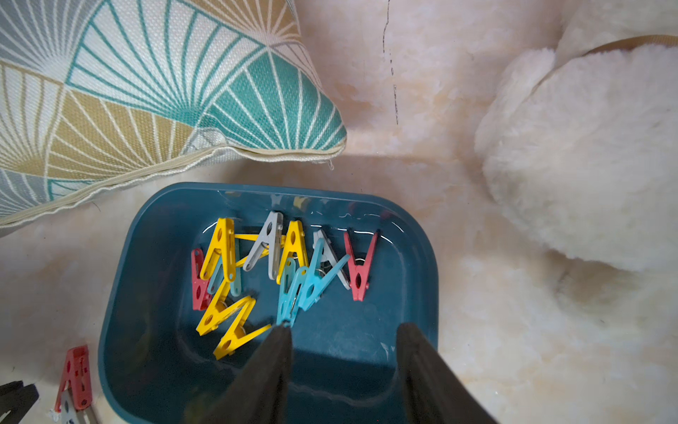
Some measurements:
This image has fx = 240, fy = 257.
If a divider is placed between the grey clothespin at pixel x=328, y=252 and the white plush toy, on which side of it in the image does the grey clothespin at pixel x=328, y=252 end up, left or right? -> left
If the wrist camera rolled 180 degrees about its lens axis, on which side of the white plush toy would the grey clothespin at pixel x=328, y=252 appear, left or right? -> right
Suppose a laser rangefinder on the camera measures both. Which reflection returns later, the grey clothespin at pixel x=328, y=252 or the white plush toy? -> the grey clothespin
